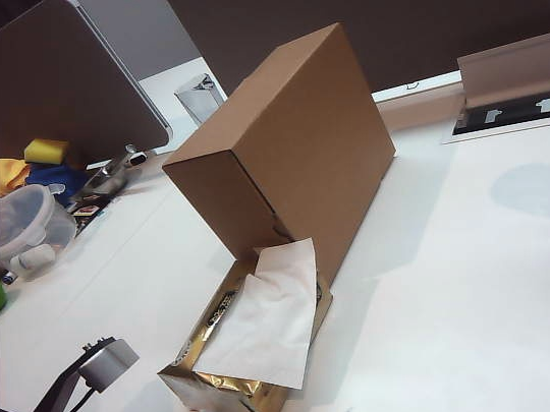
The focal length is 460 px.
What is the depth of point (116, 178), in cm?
96.8
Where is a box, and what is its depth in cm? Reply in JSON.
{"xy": [286, 165], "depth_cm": 40.9}
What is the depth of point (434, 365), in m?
0.348
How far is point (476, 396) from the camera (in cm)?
31.8
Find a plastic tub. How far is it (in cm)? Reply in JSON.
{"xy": [33, 226], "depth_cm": 79.7}
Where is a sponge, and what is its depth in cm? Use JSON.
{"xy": [47, 152], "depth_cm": 103.0}
